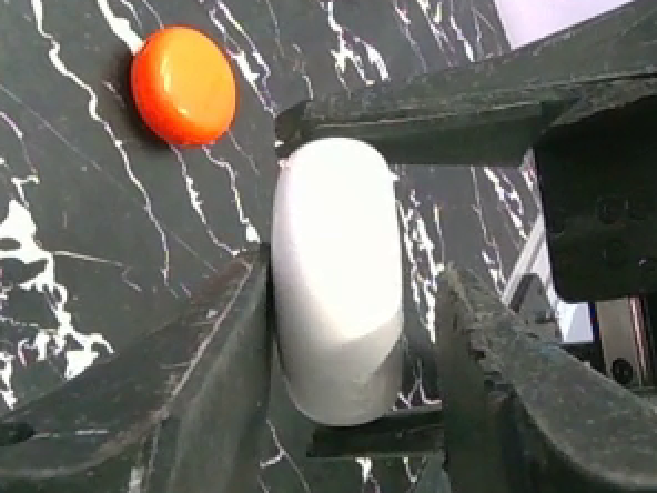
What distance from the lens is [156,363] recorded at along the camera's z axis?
0.10m

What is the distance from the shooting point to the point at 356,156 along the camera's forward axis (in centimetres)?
14.4

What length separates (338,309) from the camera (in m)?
0.13

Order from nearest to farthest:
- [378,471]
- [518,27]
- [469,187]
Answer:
[378,471]
[469,187]
[518,27]

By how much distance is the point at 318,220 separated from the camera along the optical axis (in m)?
0.13

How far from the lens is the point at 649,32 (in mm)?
153

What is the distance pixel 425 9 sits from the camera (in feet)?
1.91

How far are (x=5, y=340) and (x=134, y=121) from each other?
10.3cm

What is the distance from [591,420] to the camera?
80mm

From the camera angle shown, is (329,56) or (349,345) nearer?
(349,345)

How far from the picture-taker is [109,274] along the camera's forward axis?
327mm

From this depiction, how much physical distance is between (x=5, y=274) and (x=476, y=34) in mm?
452

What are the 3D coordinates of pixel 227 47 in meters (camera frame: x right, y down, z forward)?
(-0.047, -0.093, 0.401)

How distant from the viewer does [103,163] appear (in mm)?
330

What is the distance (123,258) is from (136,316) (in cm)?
2.2

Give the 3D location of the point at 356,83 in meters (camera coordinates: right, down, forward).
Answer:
(0.016, -0.094, 0.493)

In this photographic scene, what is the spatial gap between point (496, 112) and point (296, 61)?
30.0 cm

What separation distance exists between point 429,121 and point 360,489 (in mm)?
316

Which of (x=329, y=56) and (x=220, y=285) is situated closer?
(x=220, y=285)

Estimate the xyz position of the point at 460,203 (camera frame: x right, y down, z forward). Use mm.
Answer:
(88, -29, 580)

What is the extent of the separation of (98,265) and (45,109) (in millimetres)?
59

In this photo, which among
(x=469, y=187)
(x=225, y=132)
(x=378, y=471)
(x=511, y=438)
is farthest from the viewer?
(x=469, y=187)

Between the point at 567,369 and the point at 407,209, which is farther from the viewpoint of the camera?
the point at 407,209
